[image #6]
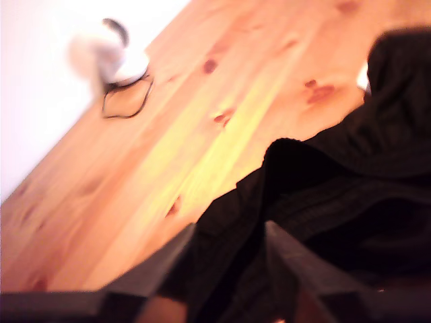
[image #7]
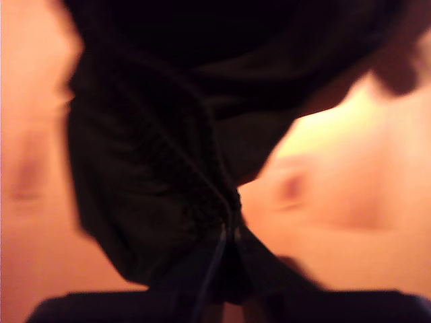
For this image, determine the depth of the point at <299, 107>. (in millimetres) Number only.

192

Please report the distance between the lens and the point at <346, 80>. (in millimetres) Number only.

187

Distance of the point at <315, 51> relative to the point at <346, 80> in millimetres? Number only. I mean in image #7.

26

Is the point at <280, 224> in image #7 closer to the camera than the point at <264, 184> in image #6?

yes

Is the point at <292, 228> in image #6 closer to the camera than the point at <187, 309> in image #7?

no

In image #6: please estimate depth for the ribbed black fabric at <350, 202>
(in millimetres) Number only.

230

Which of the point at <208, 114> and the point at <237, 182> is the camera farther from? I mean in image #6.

point at <208, 114>

